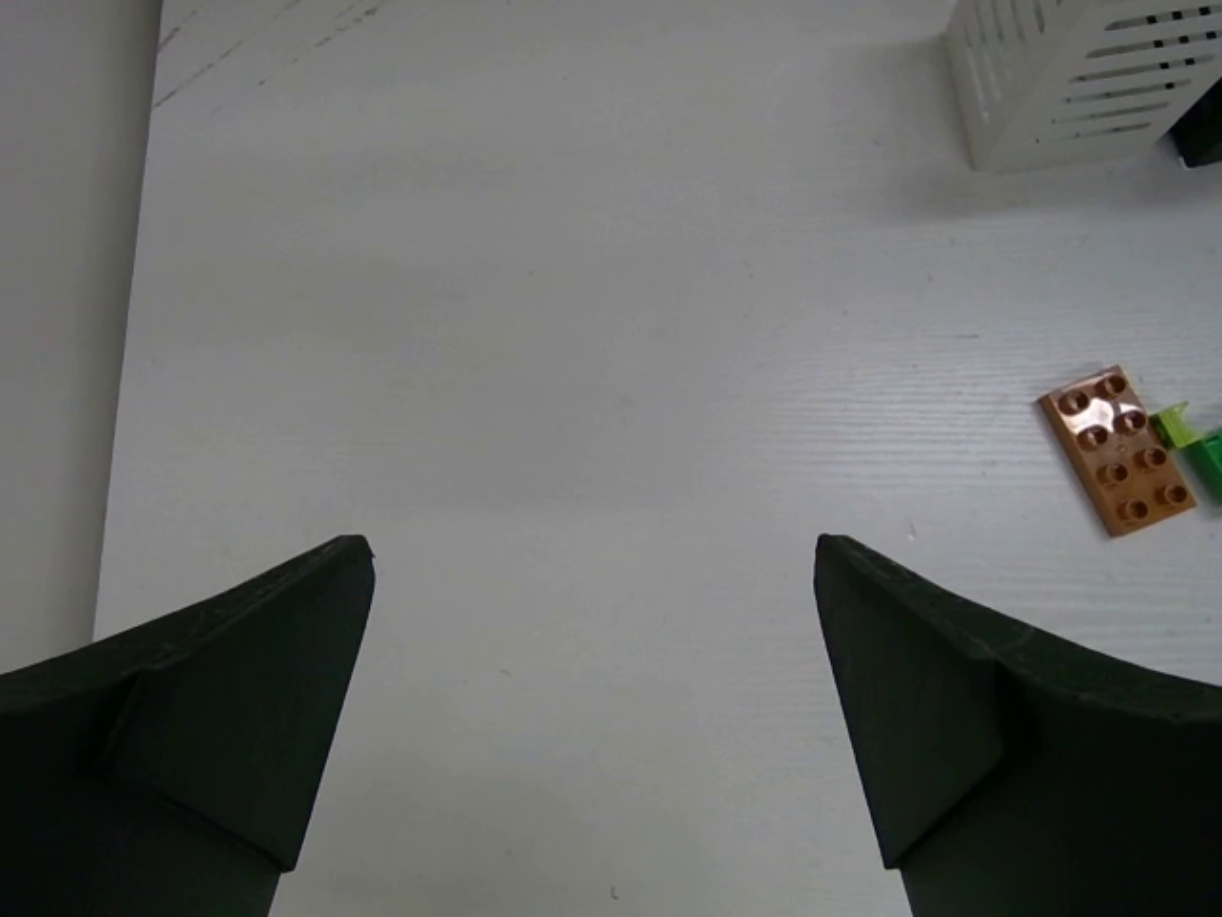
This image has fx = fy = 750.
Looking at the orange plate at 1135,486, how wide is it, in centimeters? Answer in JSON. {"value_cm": 3.5}
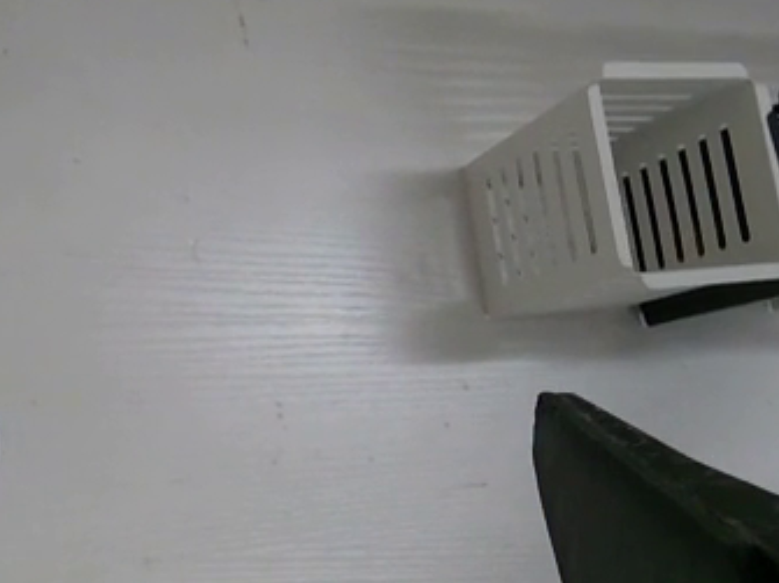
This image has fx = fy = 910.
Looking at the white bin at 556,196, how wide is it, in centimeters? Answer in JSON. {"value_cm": 8.6}
